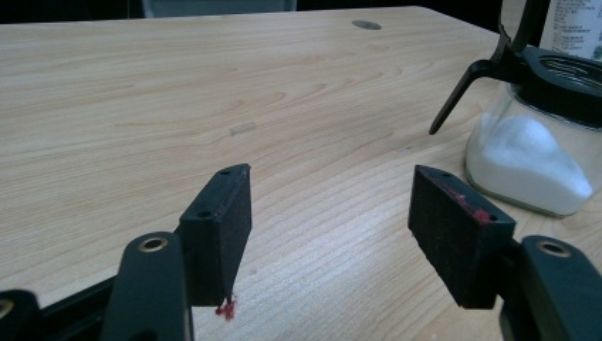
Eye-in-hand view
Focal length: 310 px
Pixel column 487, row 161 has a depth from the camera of 20.3 centimetres.
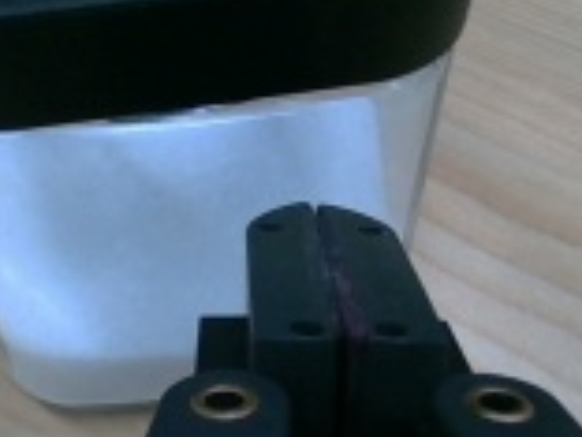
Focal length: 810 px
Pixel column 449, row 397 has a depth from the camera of 7.5 centimetres.
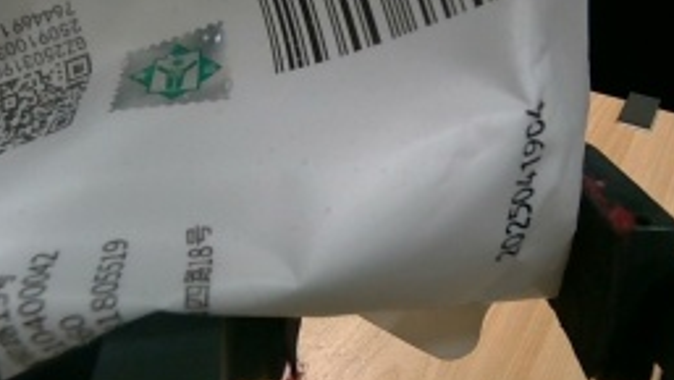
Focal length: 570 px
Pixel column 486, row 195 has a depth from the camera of 6.1 centimetres.
